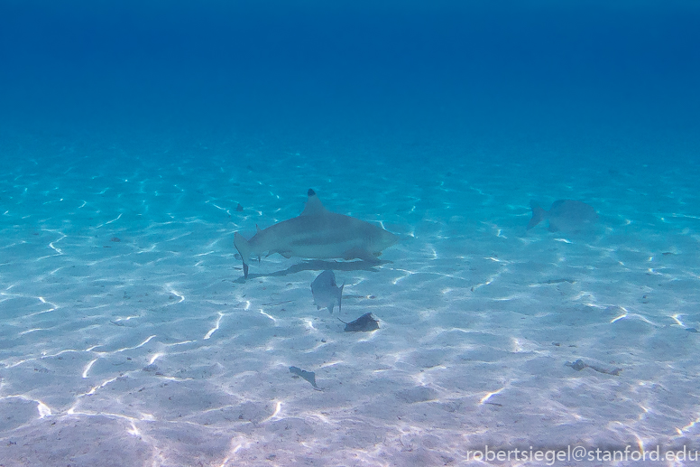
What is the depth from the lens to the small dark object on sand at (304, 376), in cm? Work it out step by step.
Edges: (288, 368), (318, 387)
True size across the view ≈ 34.0 cm
Size in the image = √((318 − 288)² + (387 − 368)²) = 36 px
Focal length ≈ 420 px
Depth = focal length × true size / size in the image = 420 × 34.0 / 36 = 396.7 cm
